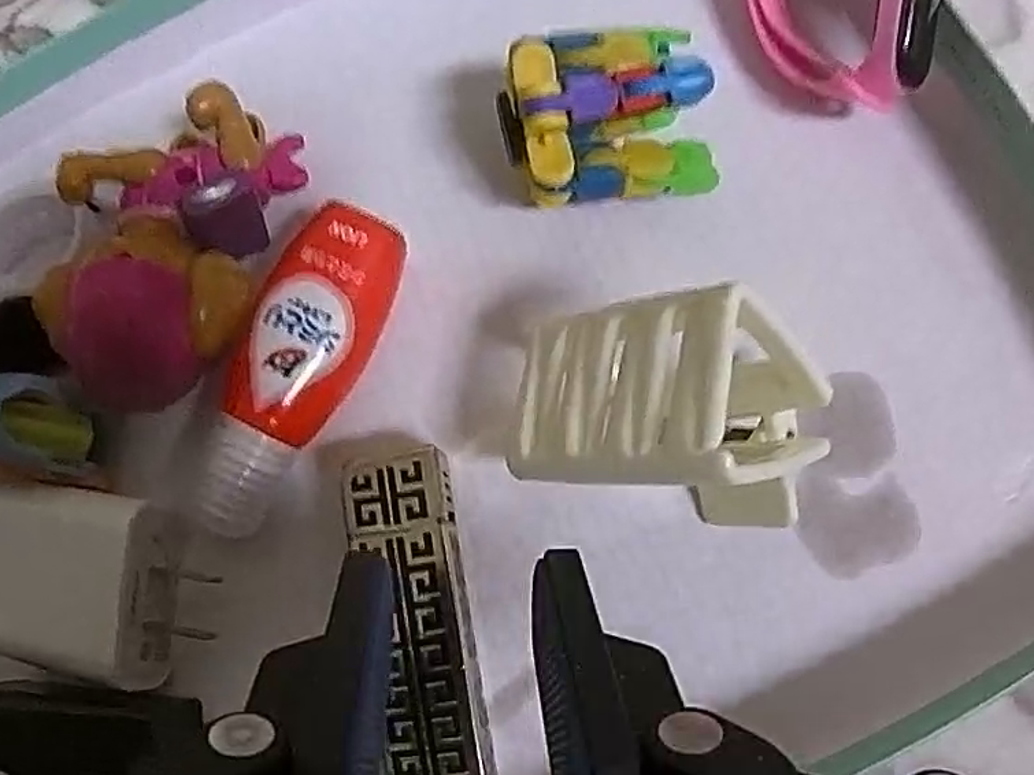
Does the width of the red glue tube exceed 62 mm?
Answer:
no
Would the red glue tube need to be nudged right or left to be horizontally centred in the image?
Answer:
right
